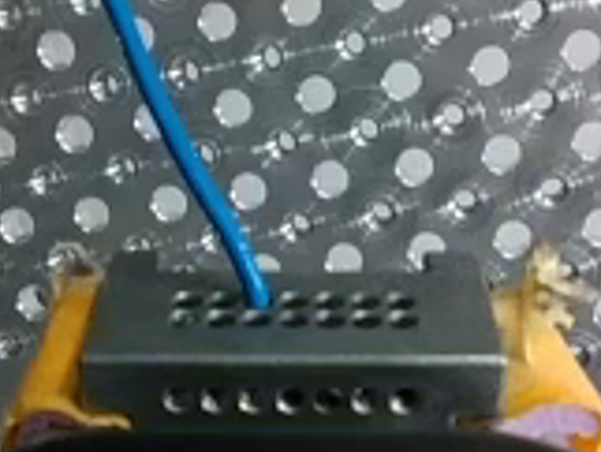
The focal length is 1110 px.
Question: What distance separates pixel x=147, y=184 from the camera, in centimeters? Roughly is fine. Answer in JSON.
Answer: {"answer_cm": 27}

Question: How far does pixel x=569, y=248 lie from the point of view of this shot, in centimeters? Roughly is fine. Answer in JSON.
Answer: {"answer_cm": 26}

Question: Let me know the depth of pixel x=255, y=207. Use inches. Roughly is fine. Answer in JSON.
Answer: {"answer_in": 11}

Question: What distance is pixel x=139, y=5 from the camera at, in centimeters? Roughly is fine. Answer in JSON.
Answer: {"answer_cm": 26}

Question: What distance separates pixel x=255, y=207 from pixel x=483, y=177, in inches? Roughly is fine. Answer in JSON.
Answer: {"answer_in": 2}

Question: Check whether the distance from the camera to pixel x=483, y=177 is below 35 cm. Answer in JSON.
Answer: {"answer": true}

